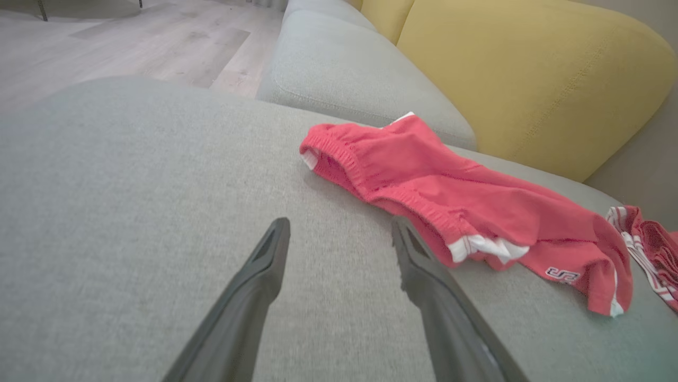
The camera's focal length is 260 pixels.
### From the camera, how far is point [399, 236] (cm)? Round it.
about 10 cm

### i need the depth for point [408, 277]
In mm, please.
about 83 mm

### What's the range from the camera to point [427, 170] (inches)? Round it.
about 10 in

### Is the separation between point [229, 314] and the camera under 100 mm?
yep

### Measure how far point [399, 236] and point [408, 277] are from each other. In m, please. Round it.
about 0.02 m

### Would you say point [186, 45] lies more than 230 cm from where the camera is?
nope

